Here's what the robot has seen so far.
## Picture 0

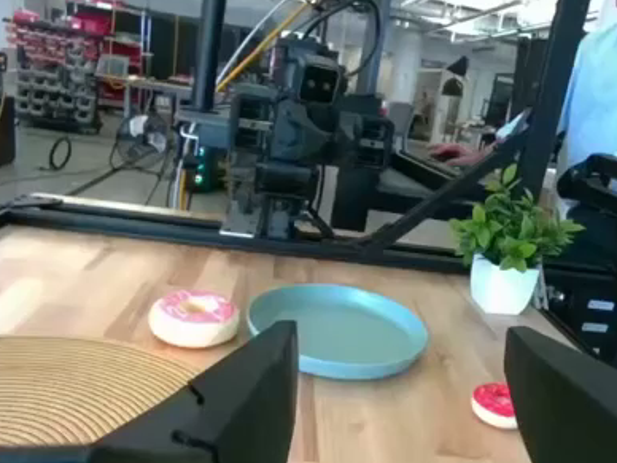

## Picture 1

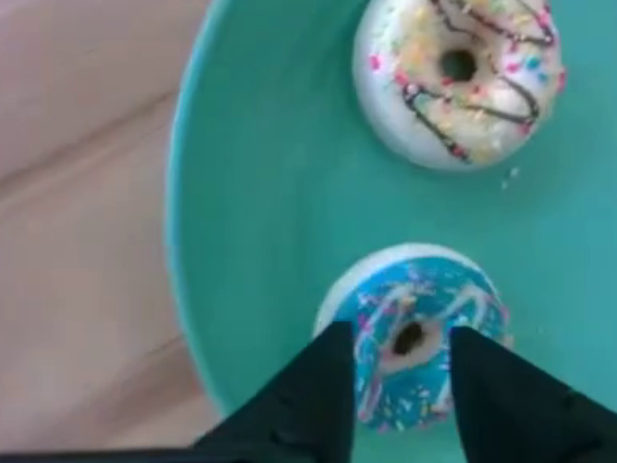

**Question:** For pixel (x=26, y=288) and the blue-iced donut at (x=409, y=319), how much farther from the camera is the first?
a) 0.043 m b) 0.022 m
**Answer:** b)

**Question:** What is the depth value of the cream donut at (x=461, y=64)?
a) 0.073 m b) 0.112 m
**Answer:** b)

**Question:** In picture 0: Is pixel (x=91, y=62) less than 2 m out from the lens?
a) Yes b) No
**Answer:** b)

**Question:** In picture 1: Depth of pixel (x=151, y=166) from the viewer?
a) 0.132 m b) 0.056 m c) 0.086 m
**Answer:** a)

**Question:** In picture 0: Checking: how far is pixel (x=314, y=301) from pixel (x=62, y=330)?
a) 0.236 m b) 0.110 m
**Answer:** a)

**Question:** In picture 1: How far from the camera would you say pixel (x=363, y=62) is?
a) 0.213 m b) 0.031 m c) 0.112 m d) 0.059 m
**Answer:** c)

